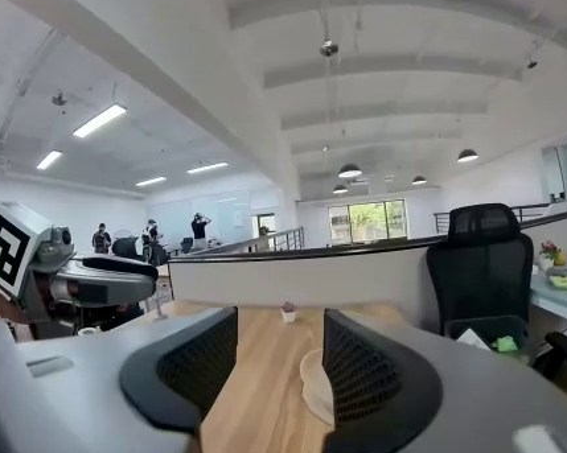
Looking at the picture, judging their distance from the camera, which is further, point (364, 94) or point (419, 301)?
point (364, 94)

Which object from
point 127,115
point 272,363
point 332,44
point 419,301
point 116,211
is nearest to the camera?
point 272,363

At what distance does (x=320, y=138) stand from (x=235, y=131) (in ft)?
12.820

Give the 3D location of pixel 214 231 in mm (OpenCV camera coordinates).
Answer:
(-2103, 172, 5918)

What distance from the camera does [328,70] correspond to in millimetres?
2745

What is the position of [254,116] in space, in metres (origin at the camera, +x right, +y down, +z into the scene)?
(-0.432, -1.653, 2.745)

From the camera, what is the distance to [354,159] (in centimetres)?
620.6

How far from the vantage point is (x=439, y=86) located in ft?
10.324

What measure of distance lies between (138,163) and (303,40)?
19.824 ft

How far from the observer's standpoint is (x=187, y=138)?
4624mm

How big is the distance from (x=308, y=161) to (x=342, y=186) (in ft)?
4.474

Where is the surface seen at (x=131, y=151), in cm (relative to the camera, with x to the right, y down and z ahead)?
(-430.9, -210.6, 459.1)

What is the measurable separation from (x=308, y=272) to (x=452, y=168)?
296.56 inches

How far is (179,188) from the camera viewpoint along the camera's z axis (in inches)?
237.49

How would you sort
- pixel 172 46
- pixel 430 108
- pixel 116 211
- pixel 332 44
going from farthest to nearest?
pixel 116 211
pixel 430 108
pixel 332 44
pixel 172 46

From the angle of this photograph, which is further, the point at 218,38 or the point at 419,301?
the point at 218,38

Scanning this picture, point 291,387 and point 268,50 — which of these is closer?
point 291,387

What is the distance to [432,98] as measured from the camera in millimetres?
3605

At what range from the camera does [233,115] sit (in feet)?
6.528

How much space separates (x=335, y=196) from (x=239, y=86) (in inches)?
186.01

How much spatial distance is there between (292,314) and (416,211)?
6.806 metres

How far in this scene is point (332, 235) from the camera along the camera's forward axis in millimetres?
6193

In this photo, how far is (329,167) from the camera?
628.4cm
